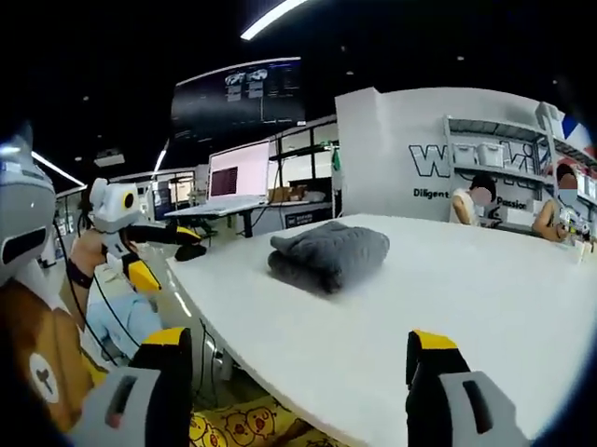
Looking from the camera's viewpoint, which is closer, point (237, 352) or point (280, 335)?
point (237, 352)

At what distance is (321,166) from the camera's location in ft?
13.49

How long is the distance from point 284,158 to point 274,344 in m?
5.04

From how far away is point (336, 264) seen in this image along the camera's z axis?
28.9cm

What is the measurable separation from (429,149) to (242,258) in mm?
3076

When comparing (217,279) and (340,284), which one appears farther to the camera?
(217,279)

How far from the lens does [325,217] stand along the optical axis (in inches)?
118.62

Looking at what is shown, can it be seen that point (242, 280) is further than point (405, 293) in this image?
Yes

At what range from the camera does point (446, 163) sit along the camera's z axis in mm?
2169

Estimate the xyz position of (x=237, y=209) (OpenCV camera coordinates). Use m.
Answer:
(-0.201, -0.097, 0.597)

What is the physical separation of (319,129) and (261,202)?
13.160ft

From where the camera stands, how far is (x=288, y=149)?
15.112ft

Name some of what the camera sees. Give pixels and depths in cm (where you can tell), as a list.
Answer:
- white table (485, 298)
- dark grey towel (328, 253): 30.5 cm
- lettered white wall (438, 158): 221.7 cm

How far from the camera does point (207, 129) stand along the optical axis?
663mm

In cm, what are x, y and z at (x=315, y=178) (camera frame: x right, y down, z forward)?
(32.1, -129.3, 399.8)

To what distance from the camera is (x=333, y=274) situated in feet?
0.94

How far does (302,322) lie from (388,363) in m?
0.12

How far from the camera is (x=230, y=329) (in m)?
0.22
